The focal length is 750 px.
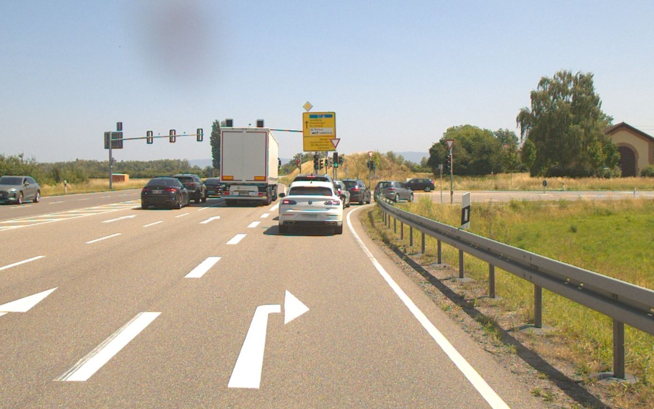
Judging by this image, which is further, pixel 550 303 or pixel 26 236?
pixel 26 236

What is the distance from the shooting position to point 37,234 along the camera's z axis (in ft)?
65.7

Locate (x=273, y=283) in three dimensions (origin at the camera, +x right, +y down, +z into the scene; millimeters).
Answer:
(-805, 1119, 11183)

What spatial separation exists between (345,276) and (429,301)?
8.20ft

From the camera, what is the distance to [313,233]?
21.1 meters

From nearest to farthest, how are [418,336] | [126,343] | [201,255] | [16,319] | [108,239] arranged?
[126,343] → [418,336] → [16,319] → [201,255] → [108,239]

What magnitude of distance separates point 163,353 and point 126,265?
6.69 m

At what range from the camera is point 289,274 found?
12.0m

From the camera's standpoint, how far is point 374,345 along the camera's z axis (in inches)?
276

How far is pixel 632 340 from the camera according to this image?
283 inches

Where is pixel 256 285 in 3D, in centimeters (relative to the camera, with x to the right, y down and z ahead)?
(-101, 110, 1073)

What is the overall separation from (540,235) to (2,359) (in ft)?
123

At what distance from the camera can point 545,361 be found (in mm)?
6693

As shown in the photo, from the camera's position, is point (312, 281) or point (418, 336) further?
point (312, 281)

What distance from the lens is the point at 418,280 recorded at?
11.8 metres

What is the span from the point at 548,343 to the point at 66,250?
11.2 meters

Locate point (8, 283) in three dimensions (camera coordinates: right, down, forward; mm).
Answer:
(-4651, 1099, 10870)

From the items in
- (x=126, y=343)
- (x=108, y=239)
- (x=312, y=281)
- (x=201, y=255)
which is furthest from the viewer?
(x=108, y=239)

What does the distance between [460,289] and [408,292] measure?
1.01 meters

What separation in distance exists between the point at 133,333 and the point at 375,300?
345 centimetres

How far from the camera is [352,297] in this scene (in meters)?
9.84

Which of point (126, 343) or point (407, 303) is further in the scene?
point (407, 303)

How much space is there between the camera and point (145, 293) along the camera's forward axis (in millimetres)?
9958
